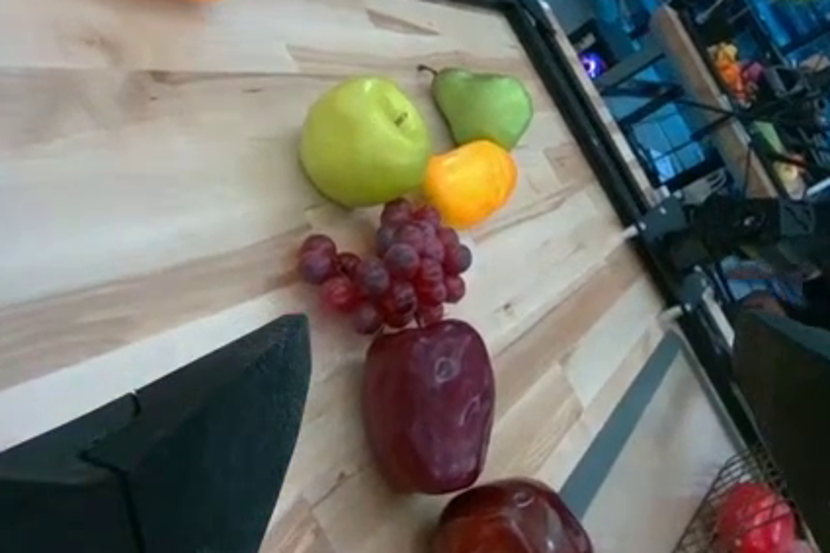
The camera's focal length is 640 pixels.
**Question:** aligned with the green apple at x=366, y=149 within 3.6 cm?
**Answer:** No.

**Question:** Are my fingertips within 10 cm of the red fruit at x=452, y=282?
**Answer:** No.

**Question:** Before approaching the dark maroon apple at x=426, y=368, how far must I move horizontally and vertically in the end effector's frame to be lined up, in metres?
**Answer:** 0.029 m to the left, 0.110 m down.

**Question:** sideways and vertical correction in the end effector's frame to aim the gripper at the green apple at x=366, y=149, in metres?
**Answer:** 0.067 m to the left, 0.024 m down.

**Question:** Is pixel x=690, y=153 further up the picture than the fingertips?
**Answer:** Yes.

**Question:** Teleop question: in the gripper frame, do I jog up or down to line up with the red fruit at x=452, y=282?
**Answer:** Down.

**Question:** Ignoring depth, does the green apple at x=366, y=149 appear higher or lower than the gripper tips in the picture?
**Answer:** Higher.

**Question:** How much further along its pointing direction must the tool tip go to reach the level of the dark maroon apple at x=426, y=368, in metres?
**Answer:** 0.166 m.

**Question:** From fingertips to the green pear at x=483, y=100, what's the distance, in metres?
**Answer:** 0.422 m.

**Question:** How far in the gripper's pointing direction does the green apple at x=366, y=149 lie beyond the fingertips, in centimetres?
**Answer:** 25.7 cm.

